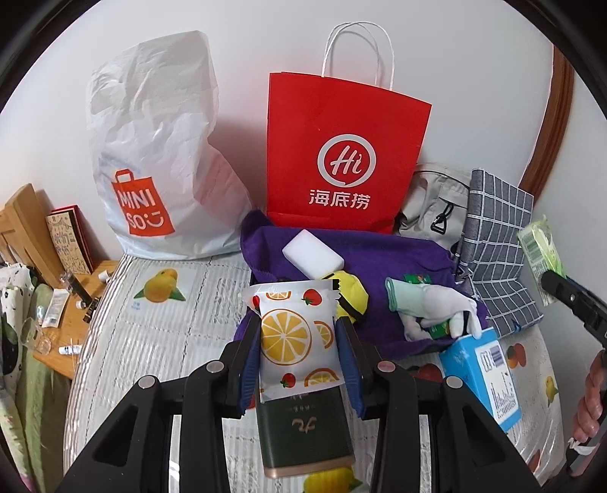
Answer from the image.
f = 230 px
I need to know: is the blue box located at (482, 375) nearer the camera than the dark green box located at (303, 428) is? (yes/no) No
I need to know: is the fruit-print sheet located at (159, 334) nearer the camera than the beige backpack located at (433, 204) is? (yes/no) Yes
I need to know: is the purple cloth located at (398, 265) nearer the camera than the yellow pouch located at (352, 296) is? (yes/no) No
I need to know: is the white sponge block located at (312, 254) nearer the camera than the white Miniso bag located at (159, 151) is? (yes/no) No
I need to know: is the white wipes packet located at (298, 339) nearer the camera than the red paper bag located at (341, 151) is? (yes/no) Yes
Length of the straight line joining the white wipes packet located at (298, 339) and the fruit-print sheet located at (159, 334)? The fruit-print sheet located at (159, 334) lies at a distance from the white wipes packet located at (298, 339) of about 247 millimetres.
